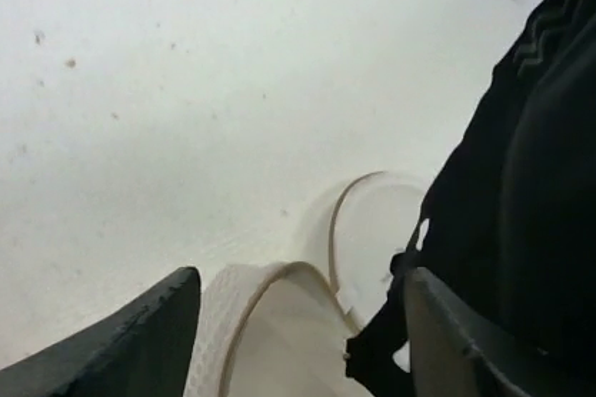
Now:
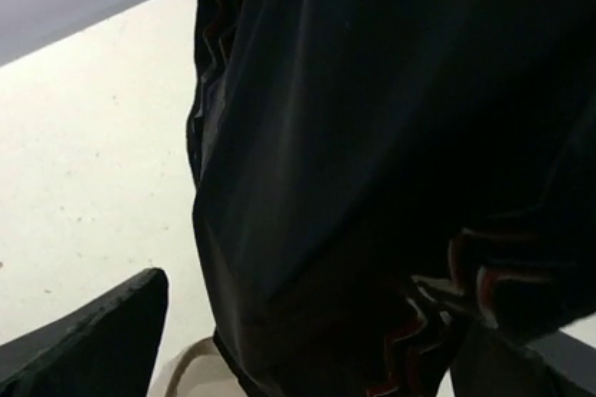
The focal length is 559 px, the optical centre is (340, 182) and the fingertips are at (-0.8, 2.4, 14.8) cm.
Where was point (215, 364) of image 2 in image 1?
[298, 287]
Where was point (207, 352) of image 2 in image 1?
[293, 276]
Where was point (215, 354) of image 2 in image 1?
[295, 284]
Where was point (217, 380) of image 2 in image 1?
[301, 296]
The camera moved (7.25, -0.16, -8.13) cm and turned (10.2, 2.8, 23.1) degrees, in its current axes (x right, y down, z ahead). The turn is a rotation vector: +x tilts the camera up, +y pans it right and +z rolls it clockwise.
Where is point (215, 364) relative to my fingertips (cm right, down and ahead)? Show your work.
Same point in image 1: (298, 287)
Lens distortion: small
Without the rotation = (298, 287) rotated by (-10.2, -2.8, -23.1) degrees = (336, 407)
Disparity in x = 336 − 215 = 121 px
Pixels from centre = 336 − 340 = -4 px
Depth = (focal length × move right − pixels from centre × move ahead) / disparity = (559 × 7.25 − (-4) × (-8.13)) / 121 = (4052.75 − 32.52) / 121 = 4020.23 / 121 = 33.2 cm
Right of the camera = (x − centre x) × depth / focal length = (215 − 340) × 33.2 / 559 = -7.4 cm
Down from the camera = (y − centre y) × depth / focal length = (364 − 182) × 33.2 / 559 = 10.8 cm
From the fingertips = (right, down, depth) − fingertips = (-7.4, 10.8, 33.2) − (-0.8, 2.4, 14.8) = (-6.6, 8.4, 18.4) cm
Between the fingers? no
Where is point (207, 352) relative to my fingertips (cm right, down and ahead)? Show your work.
Same point in image 1: (293, 276)
Lens distortion: small
Without the rotation = (293, 276) rotated by (-10.2, -2.8, -23.1) degrees = (326, 398)
Disparity in x = 326 − 207 = 119 px
Pixels from centre = 326 − 340 = -14 px
Depth = (focal length × move right − pixels from centre × move ahead) / disparity = (559 × 7.25 − (-14) × (-8.13)) / 119 = (4052.75 − 113.82) / 119 = 3938.93 / 119 = 33.1 cm
Right of the camera = (x − centre x) × depth / focal length = (207 − 340) × 33.1 / 559 = -7.9 cm
Down from the camera = (y − centre y) × depth / focal length = (352 − 182) × 33.1 / 559 = 10.1 cm
From the fingertips = (right, down, depth) − fingertips = (-7.9, 10.1, 33.1) − (-0.8, 2.4, 14.8) = (-7.1, 7.7, 18.3) cm
Between the fingers? no
